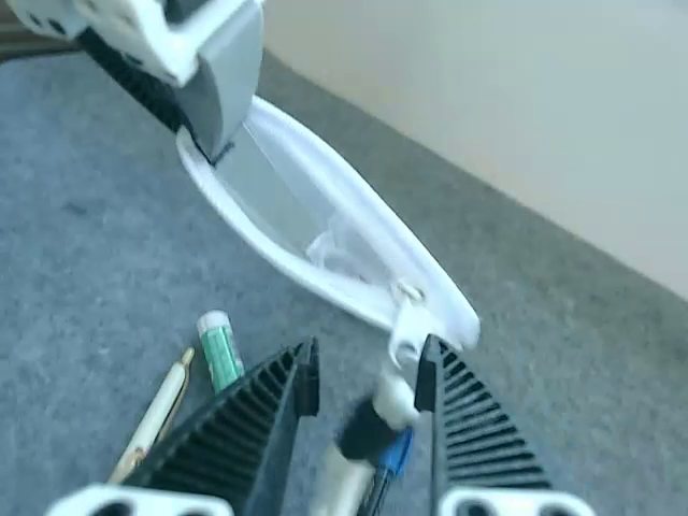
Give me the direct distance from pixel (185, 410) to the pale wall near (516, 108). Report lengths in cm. Straight line: 37.8 cm.
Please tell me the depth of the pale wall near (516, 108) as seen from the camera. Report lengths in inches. The depth is 17.8 in.
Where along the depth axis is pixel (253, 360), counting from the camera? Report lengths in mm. Estimated at 305 mm.
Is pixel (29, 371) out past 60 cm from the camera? no
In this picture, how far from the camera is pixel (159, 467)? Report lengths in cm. I'd estimate 8.0 cm.
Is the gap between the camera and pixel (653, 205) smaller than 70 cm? yes
